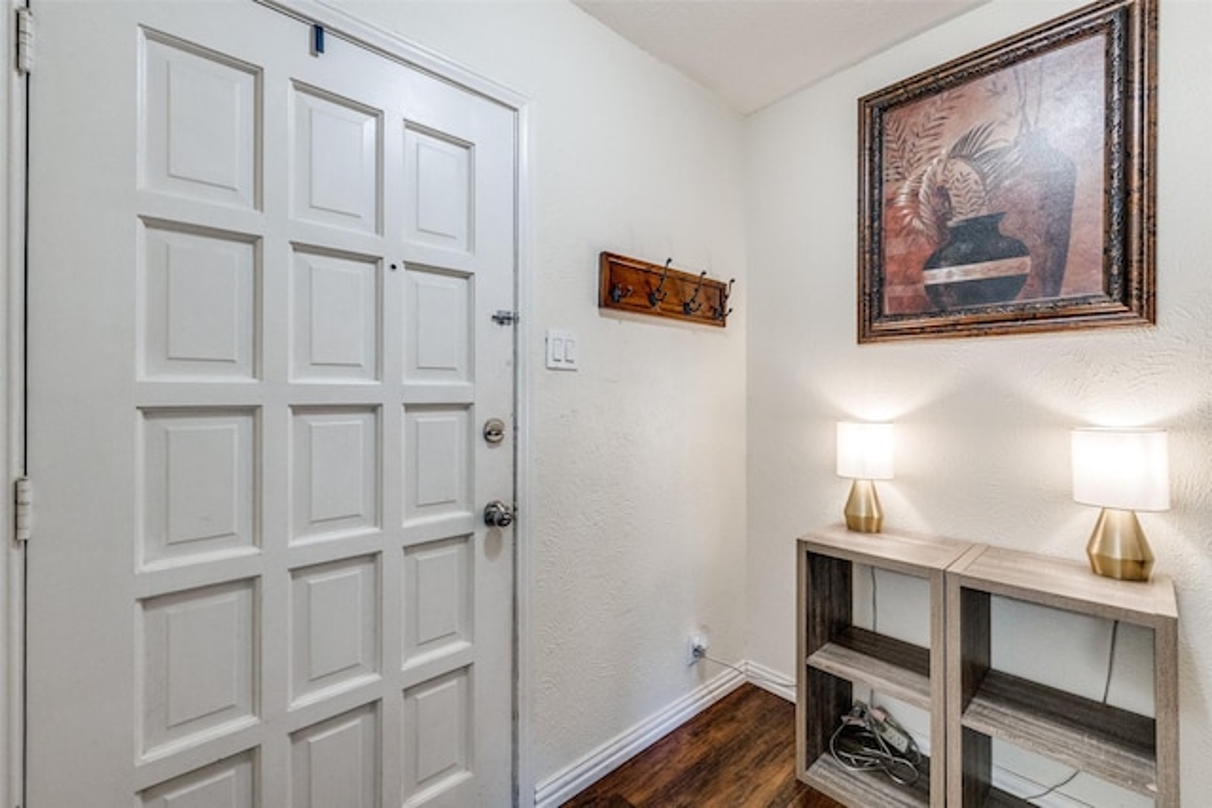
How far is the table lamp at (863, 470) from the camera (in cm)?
178.1
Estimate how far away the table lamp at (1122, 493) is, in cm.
129.4
